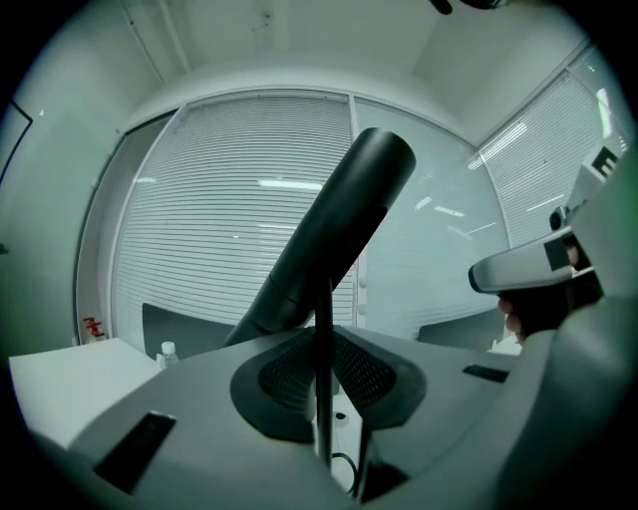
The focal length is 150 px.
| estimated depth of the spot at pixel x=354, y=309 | 19.6 in |
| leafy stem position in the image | no leafy stem in view |
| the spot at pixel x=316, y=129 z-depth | 25.0 in |
